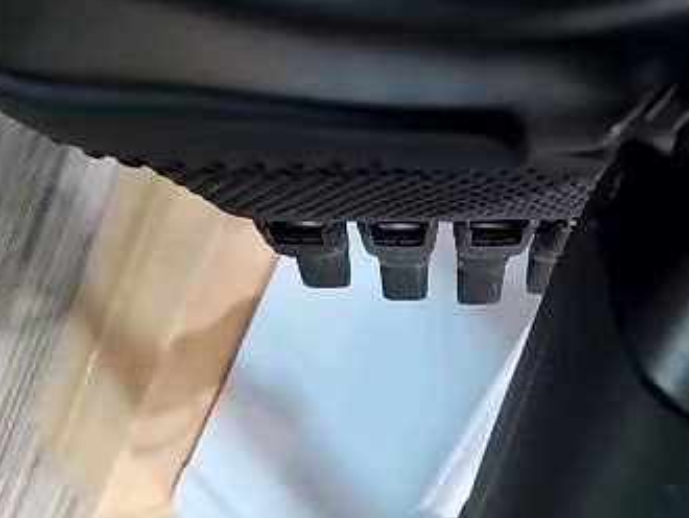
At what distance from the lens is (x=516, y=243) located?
0.462ft

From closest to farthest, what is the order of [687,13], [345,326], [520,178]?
[687,13]
[520,178]
[345,326]

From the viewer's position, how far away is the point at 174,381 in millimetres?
600

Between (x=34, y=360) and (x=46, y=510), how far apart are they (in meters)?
0.22

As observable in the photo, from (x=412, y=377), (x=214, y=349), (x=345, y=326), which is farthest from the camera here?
(x=214, y=349)

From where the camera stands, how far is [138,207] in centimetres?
64.4

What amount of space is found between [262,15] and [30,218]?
0.66 metres

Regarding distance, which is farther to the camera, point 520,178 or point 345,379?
point 345,379

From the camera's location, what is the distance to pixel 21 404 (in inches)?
28.54

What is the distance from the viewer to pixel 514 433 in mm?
64

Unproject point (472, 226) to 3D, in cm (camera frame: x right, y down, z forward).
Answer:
(2.8, -0.7, 13.6)

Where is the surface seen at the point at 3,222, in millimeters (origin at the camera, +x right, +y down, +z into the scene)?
(-299, -27, 639)

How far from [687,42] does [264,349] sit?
0.58 metres

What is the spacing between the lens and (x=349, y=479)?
0.48 m

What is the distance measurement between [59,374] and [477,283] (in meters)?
0.64

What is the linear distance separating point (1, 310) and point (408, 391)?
1.406 ft

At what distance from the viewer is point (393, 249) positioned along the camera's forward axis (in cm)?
15.1

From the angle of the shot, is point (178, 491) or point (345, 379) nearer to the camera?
point (345, 379)

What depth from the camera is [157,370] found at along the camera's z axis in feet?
1.92

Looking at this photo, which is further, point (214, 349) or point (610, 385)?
point (214, 349)

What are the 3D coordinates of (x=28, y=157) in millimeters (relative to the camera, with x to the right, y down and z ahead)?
(-270, -83, 627)

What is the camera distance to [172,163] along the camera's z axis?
7.0 cm

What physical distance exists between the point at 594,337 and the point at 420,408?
40.8 cm
